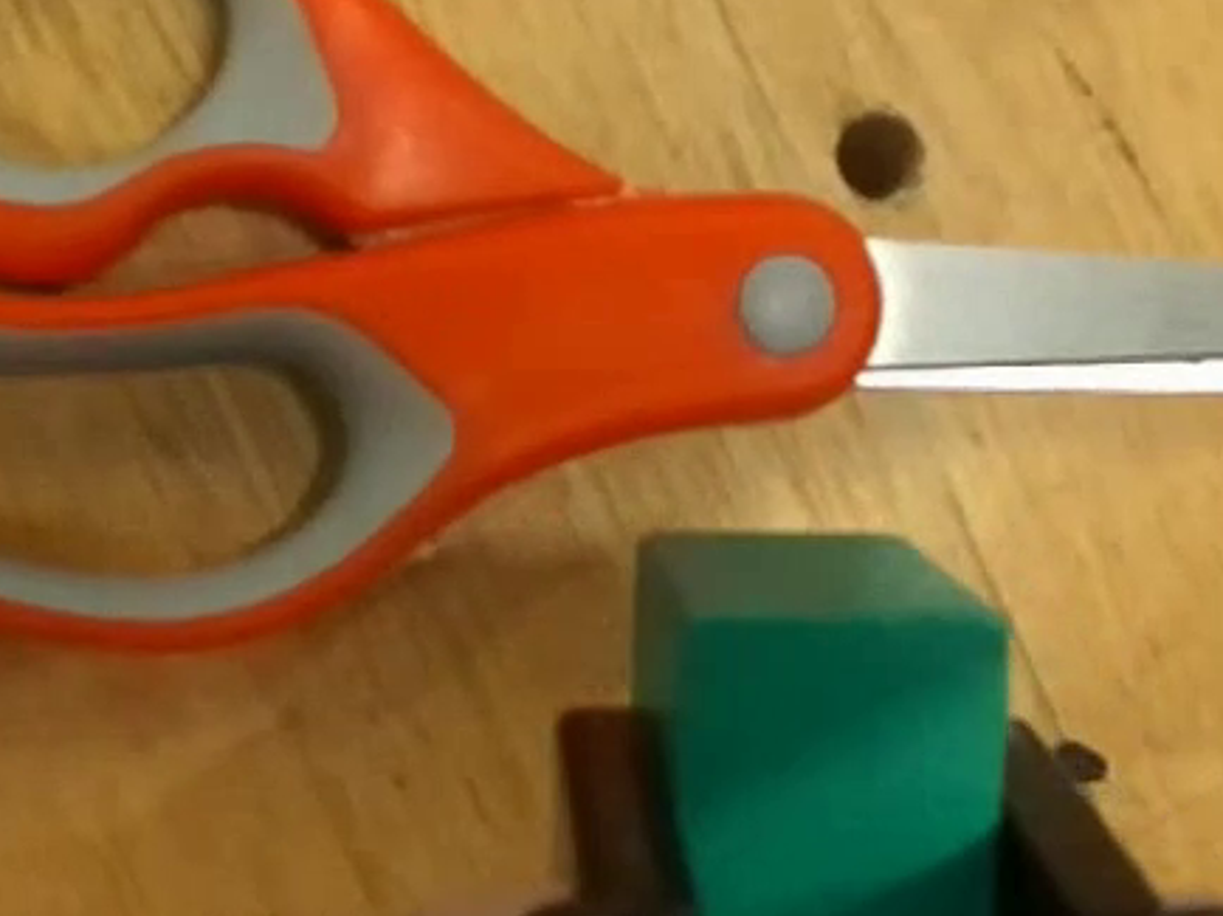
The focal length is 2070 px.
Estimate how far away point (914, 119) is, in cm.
21.9
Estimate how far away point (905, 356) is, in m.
0.213
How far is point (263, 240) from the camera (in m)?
0.208
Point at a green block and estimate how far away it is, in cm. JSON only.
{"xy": [818, 646], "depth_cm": 15.2}
